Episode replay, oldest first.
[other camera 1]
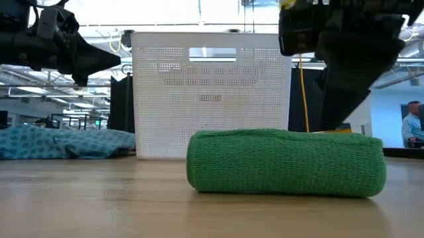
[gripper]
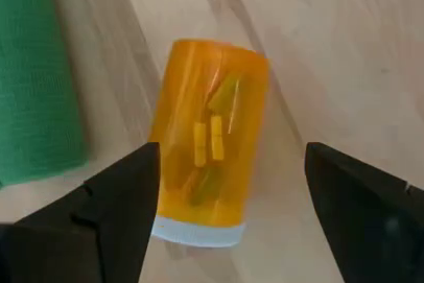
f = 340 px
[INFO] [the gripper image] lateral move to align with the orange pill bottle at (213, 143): Left 0.6 centimeters
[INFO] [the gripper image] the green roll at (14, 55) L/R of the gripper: Left
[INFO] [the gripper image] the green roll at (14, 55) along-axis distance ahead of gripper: 3.6 centimeters
